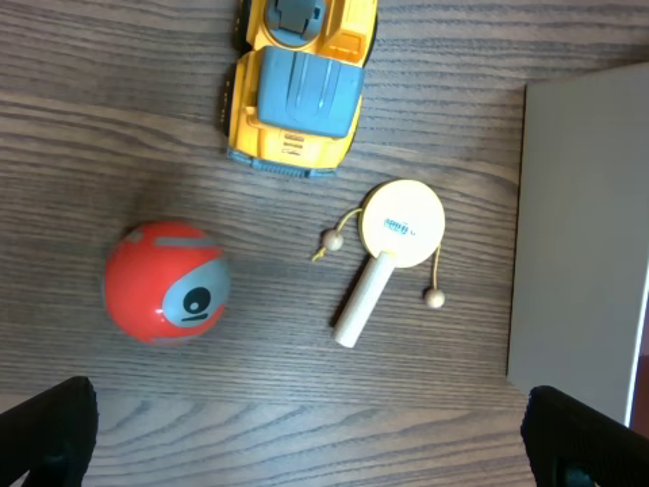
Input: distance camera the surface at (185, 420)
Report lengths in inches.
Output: about 10.2 in
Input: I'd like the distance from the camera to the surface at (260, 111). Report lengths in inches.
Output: about 6.6 in
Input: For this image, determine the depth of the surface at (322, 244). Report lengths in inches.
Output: about 9.9 in
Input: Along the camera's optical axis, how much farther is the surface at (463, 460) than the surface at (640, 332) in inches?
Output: about 4.4 in
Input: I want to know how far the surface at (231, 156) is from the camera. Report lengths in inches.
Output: about 8.5 in
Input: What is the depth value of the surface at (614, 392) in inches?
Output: about 8.3 in
